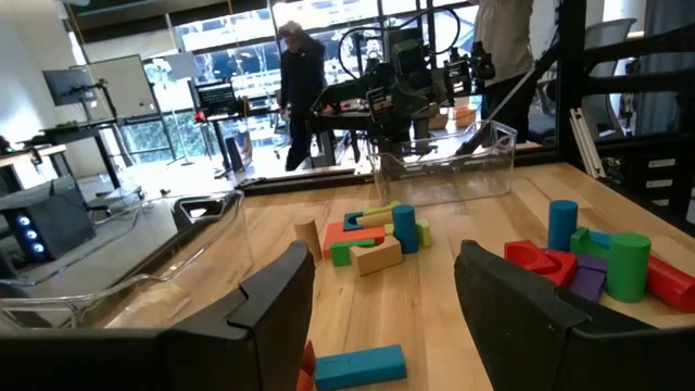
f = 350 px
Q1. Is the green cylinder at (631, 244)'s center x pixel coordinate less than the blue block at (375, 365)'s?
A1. no

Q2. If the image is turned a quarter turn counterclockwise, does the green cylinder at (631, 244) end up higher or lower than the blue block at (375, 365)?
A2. higher

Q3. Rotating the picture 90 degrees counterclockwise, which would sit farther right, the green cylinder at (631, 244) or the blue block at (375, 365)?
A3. the blue block

